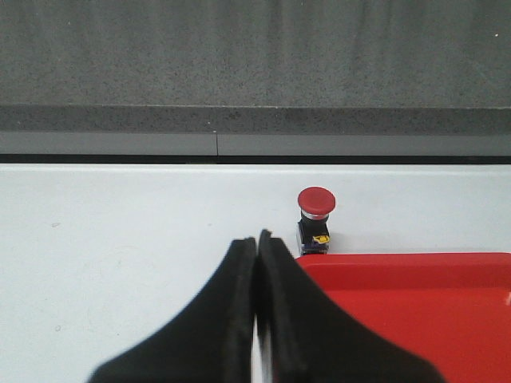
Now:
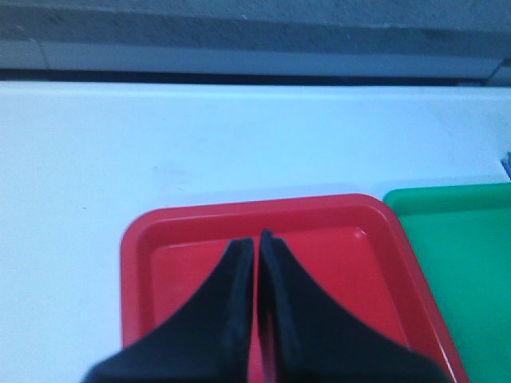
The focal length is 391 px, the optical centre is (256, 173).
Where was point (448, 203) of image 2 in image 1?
out of view
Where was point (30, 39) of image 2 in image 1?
[213, 131]
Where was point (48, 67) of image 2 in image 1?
[219, 154]
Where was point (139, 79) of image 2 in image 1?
[285, 163]
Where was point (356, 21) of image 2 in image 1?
[482, 105]
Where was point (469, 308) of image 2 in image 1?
out of view
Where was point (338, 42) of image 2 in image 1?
[466, 124]
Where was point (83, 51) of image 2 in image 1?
[248, 140]
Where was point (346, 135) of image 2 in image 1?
[482, 208]
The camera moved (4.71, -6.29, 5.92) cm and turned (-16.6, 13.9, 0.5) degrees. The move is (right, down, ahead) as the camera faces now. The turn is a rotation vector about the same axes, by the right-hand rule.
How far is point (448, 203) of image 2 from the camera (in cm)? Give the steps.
Same point in image 1: out of view, so can't triangulate
Depth ≈ 43.4 cm
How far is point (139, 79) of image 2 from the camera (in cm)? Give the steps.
Same point in image 1: (285, 163)
Lens distortion: small
With the camera's turn undone = (285, 163) rotated by (16.6, -13.9, -0.5) degrees = (187, 44)
Parallax in x = 187 - 139 = 48 px
Pixels from centre = 187 - 256 = -69 px
Depth = (focal length · move right - pixels from centre · move ahead) / parallax = (391 · 4.71 - (-69) · 5.92) / 48 = (1841.61 - (-408.48)) / 48 = 2250.09 / 48 = 46.9 cm
